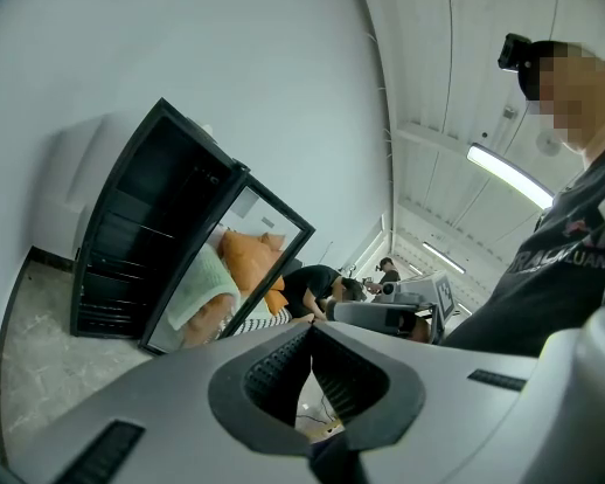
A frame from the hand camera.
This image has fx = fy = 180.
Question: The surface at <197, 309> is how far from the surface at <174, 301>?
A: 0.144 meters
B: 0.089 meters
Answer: A

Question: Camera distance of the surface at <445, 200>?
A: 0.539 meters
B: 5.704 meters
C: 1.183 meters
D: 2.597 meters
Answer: D

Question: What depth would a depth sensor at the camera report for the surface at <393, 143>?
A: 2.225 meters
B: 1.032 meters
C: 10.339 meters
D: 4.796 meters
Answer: A

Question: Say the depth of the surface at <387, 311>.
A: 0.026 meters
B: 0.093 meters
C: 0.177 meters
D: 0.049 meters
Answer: C

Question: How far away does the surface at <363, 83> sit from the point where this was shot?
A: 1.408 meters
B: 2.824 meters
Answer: A

